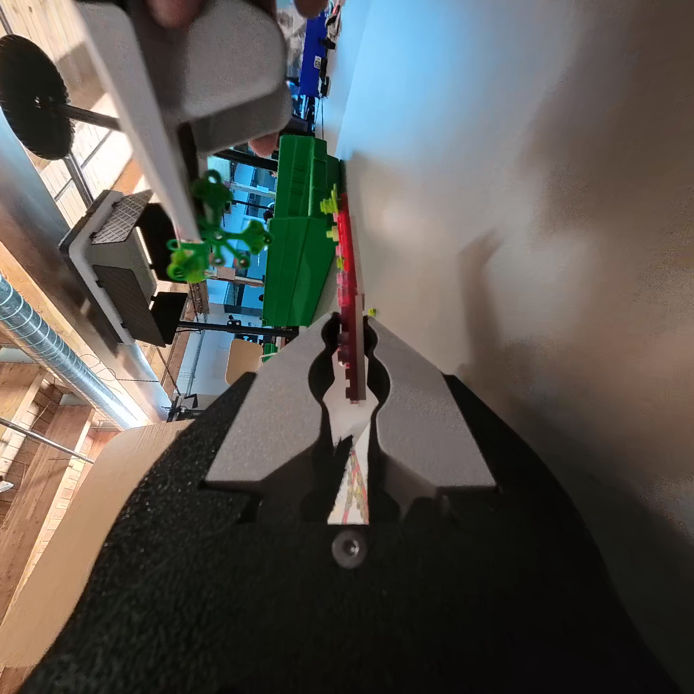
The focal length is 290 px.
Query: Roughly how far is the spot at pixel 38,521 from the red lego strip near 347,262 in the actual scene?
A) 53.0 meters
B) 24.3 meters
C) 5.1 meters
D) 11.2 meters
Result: C
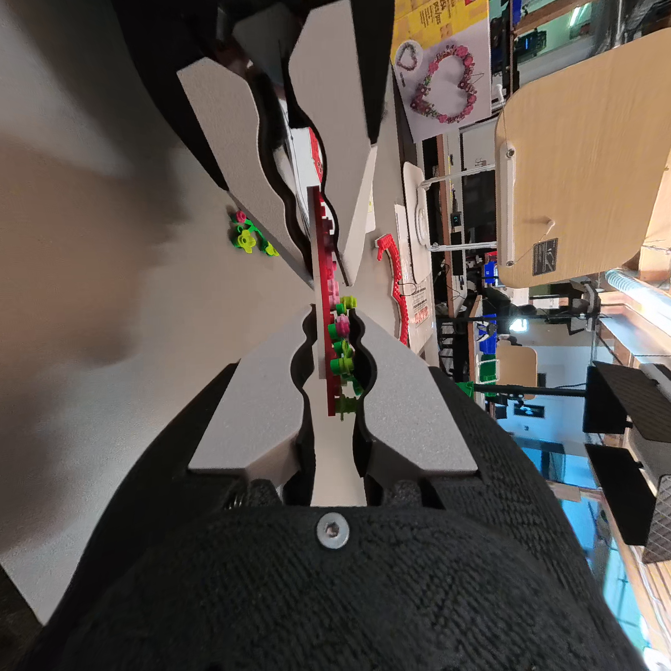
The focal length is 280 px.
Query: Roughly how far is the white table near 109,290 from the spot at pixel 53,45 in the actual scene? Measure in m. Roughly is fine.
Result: 0.1 meters.
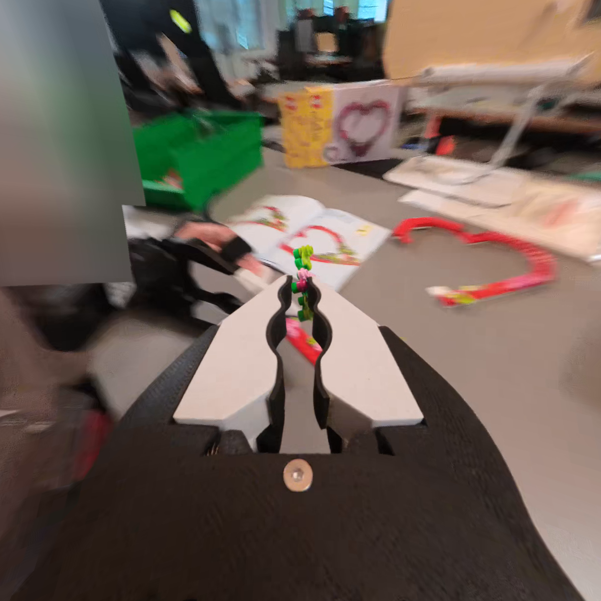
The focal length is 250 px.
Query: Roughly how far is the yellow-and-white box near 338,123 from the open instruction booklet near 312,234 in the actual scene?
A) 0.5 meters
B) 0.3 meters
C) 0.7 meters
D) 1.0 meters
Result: B
